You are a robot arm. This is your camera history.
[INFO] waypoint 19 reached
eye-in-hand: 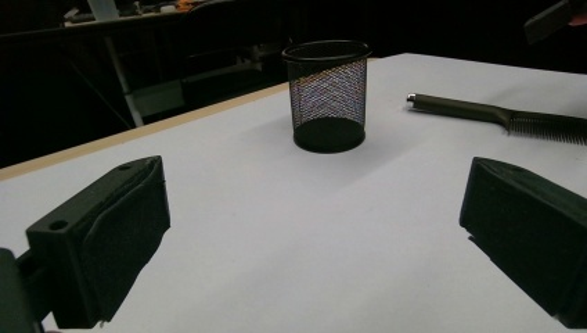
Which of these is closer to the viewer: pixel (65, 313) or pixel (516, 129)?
pixel (65, 313)
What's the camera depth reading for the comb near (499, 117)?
approximately 338mm
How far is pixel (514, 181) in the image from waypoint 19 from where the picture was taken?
approximately 77mm
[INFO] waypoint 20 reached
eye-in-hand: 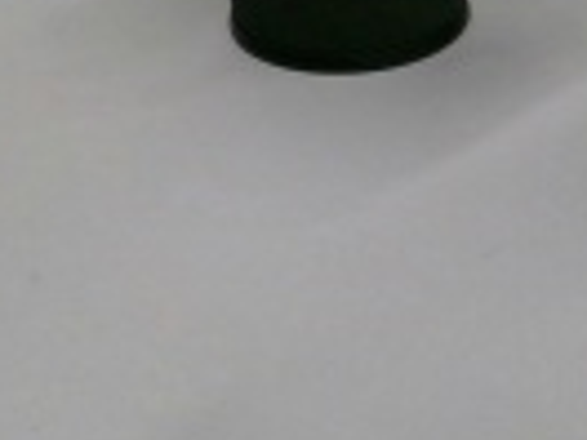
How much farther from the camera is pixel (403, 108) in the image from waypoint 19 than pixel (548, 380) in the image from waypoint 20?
206mm
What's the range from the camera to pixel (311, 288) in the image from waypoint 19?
approximately 183mm
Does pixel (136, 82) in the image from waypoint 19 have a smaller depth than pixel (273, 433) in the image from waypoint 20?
no
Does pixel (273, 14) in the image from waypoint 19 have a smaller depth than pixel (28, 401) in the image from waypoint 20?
no
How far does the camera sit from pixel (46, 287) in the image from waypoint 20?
approximately 235mm
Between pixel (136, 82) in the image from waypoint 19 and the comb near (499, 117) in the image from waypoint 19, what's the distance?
approximately 1625mm
